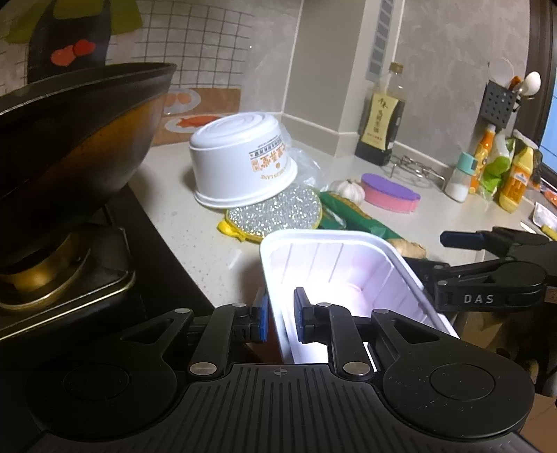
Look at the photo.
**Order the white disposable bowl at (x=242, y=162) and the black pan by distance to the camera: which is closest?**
the black pan

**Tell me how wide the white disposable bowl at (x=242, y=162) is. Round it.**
11 centimeters

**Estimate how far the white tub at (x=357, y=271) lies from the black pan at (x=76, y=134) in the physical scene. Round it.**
22 centimeters

